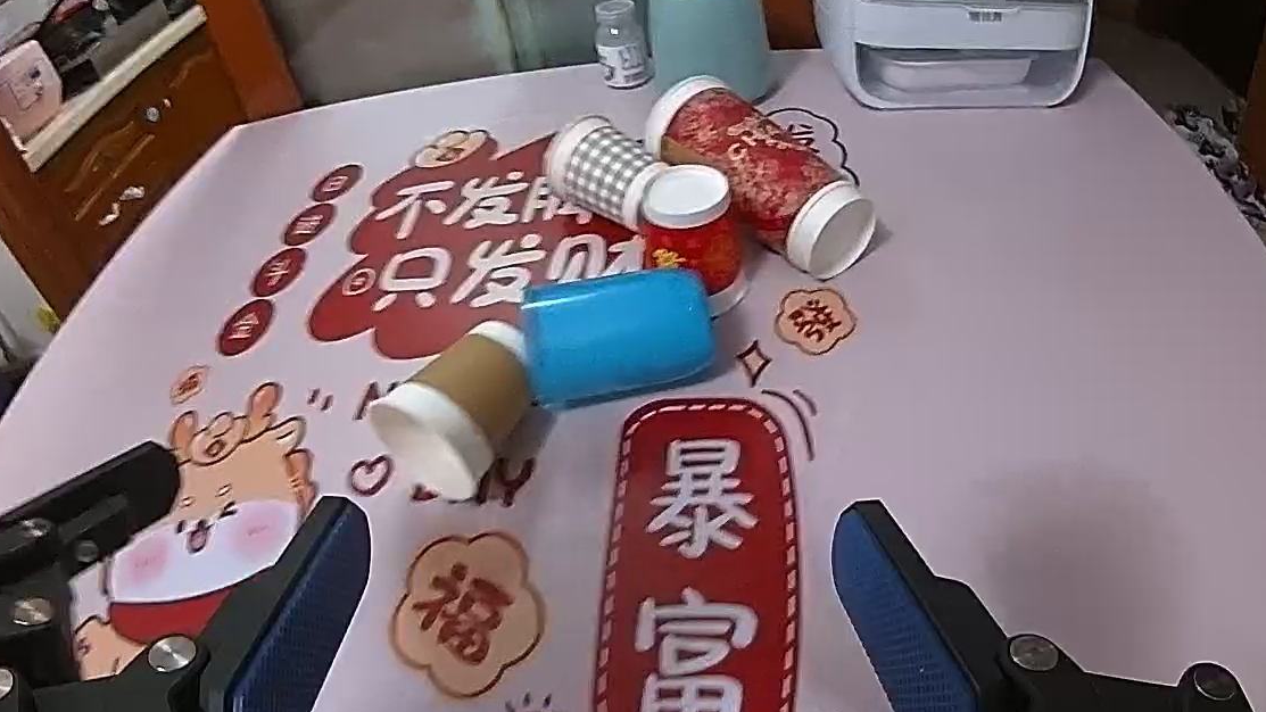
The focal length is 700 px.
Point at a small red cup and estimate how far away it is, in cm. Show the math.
Location: (686, 225)
Edges: (645, 248), (736, 234)
Apparent size = √((736 − 645)² + (248 − 234)²) = 92 px
True size ≈ 5.7 cm
Depth = focal length × true size / apparent size = 700 × 5.7 / 92 = 43.4 cm
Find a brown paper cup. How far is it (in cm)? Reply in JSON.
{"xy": [446, 421], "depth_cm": 34.5}
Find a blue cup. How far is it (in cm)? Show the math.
Location: (617, 333)
Edges: (527, 351), (709, 317)
Apparent size = √((709 − 527)² + (351 − 317)²) = 185 px
True size ≈ 10.2 cm
Depth = focal length × true size / apparent size = 700 × 10.2 / 185 = 38.6 cm
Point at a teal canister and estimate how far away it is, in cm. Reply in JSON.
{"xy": [705, 21], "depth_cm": 56.6}
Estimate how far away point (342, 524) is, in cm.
11.0
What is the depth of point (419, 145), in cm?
69.8
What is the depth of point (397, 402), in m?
0.35
